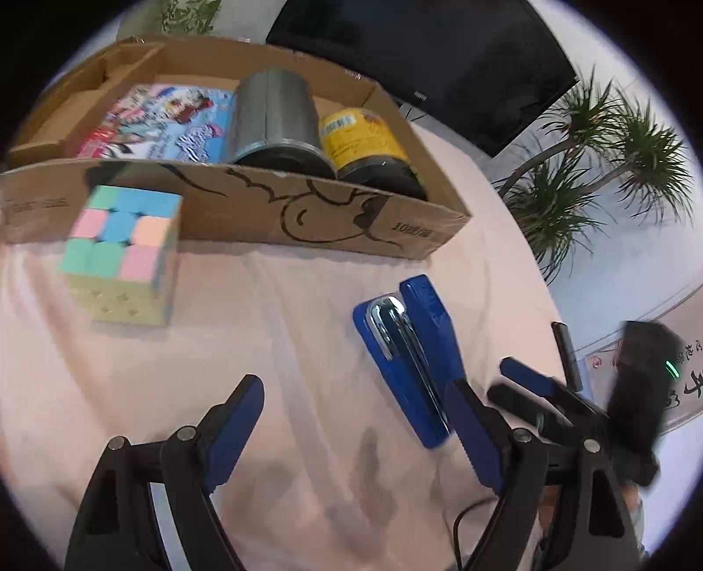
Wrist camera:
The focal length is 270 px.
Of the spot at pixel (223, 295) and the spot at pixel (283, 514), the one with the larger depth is the spot at pixel (223, 295).
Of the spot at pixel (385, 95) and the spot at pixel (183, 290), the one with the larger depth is the spot at pixel (385, 95).
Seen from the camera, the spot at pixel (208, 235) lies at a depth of 169 millimetres.
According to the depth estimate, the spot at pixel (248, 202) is 154 millimetres from the camera.
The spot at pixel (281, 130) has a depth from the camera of 151 millimetres.
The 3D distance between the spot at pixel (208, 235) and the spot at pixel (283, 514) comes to 197 millimetres.
